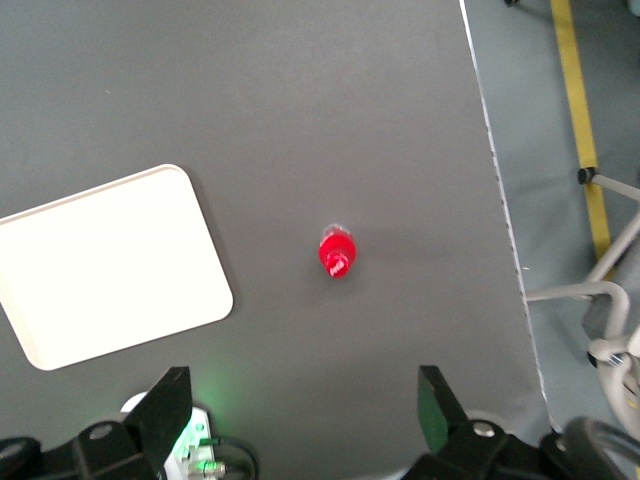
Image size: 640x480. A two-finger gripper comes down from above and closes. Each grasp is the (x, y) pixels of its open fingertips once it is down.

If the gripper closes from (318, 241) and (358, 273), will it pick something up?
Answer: Yes

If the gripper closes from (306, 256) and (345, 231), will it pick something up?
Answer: No

